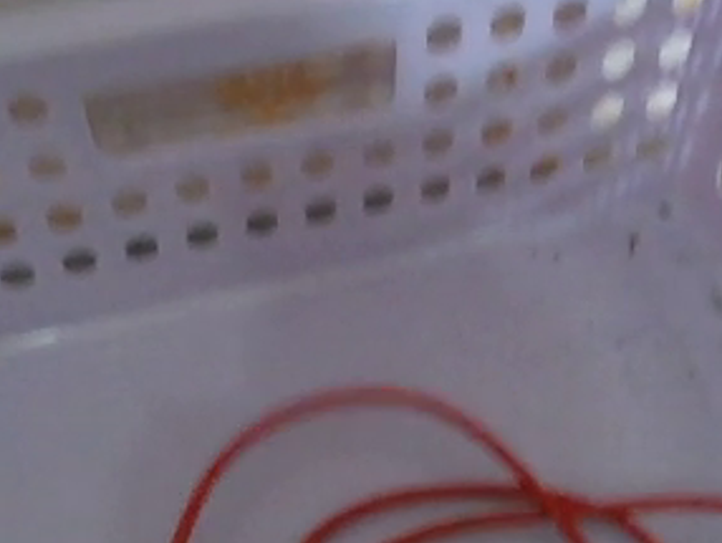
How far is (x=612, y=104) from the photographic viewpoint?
0.830 feet

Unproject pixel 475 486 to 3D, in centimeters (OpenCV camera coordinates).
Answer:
(2.5, 4.7, 21.5)

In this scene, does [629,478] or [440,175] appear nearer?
[629,478]

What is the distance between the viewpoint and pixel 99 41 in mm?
200

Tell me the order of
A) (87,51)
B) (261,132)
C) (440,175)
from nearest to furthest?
(87,51)
(261,132)
(440,175)

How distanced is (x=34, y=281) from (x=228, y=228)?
0.048 meters

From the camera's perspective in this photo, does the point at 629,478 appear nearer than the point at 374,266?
Yes

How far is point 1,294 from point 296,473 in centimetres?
8.2

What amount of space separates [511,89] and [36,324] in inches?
5.01

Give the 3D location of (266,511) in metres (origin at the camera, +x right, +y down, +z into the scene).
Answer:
(-0.021, 0.052, 0.214)

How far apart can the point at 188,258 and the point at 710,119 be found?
0.134 meters

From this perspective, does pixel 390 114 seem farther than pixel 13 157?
Yes

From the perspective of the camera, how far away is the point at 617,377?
0.237 m

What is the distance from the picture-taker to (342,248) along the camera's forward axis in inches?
9.99

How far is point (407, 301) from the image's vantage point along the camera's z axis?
25.2cm

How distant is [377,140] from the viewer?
0.236m

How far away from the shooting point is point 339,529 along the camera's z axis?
0.691ft

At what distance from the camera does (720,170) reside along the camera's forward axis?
0.825 ft

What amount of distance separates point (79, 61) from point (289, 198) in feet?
0.197

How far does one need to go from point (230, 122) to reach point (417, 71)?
4.3cm

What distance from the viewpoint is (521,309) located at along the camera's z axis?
250 millimetres

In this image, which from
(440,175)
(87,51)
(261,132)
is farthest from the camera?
(440,175)

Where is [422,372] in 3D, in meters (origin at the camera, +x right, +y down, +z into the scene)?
(0.015, 0.024, 0.238)
